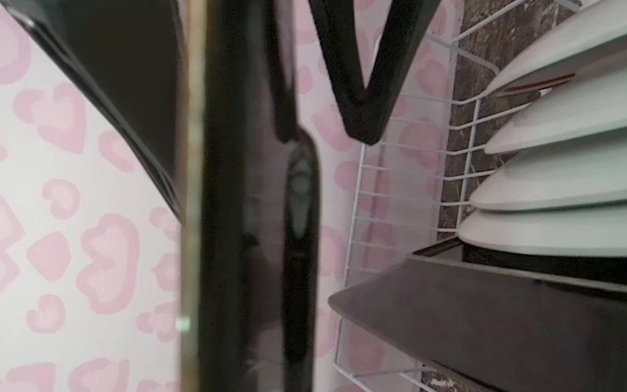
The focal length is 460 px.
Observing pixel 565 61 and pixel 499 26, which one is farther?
pixel 499 26

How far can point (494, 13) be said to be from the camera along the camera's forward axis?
54.2 centimetres

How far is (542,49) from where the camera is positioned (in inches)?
7.88

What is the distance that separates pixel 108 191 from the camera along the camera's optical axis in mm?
486

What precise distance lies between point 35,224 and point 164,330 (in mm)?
173

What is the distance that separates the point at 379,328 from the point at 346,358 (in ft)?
1.202

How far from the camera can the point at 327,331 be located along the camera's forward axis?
21.30 inches

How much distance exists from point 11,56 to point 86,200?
0.159 m

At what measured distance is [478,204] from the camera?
219 mm

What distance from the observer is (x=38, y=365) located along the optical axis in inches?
17.34

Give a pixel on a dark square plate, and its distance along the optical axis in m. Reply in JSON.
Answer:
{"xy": [618, 367], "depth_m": 0.115}

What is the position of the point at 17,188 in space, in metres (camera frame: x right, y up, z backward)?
(-0.314, 0.007, -0.458)

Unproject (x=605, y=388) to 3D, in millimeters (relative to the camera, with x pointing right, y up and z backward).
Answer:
(69, -44, -113)

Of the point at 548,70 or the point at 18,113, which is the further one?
the point at 18,113

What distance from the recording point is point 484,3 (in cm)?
56.5

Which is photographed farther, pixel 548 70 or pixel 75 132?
pixel 75 132

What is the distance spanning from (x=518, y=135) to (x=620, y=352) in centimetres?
10.2

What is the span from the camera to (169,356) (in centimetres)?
48.3
